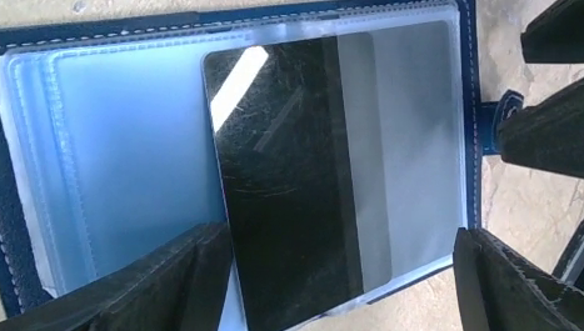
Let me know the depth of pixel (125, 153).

I'd estimate 0.146 metres.

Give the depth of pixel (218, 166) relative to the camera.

Roughly 0.156 metres from the viewpoint.

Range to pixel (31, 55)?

I'd say 0.133 metres.

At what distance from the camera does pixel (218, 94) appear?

0.151 metres.

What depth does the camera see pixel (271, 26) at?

The depth is 0.155 metres.

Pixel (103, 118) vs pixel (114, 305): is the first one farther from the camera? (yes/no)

Yes.

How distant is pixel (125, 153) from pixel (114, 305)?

The distance is about 0.061 metres.

